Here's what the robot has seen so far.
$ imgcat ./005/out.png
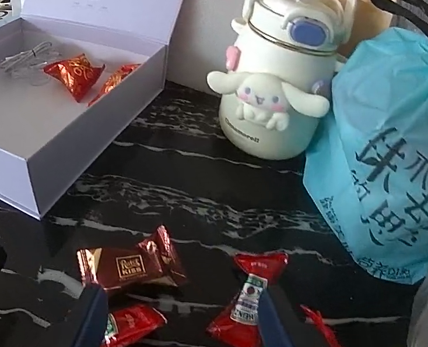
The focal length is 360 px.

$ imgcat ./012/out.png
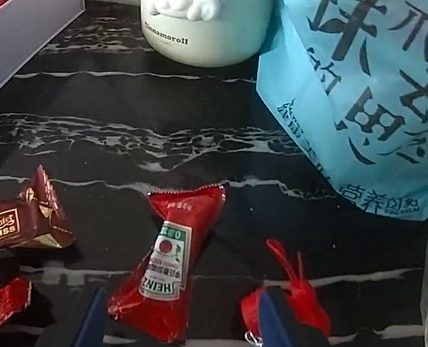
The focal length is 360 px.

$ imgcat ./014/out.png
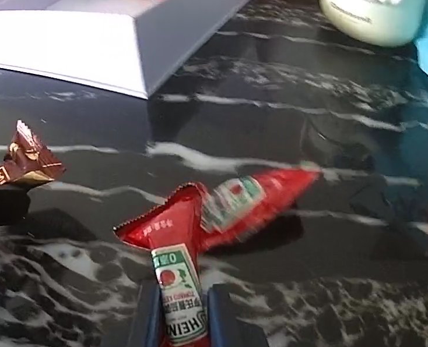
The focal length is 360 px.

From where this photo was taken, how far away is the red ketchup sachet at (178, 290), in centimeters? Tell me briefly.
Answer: 11.1 cm.
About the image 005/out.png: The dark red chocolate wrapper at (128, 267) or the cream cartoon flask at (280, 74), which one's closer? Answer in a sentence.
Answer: It looks like the dark red chocolate wrapper is nearer.
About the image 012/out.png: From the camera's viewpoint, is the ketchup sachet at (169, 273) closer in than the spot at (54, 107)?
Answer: yes
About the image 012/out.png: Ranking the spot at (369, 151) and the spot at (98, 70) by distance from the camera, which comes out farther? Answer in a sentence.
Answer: The more distant is the spot at (98, 70).
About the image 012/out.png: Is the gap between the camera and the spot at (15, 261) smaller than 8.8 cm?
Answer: no
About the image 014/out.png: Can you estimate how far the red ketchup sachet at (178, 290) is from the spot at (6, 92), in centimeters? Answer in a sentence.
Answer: I'd say 23.4 cm.
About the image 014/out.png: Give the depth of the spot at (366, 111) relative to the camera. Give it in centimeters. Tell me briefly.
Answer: 22.5 cm or so.
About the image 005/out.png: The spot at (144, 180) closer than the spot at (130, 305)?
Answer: no
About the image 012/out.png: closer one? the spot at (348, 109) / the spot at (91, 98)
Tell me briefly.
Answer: Going with the spot at (348, 109).
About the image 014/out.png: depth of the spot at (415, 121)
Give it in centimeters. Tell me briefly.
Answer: About 22.1 cm from the camera.
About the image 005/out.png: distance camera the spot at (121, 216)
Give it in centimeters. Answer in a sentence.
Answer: It's roughly 26.8 cm from the lens.
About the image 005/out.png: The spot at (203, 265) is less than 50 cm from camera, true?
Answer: yes
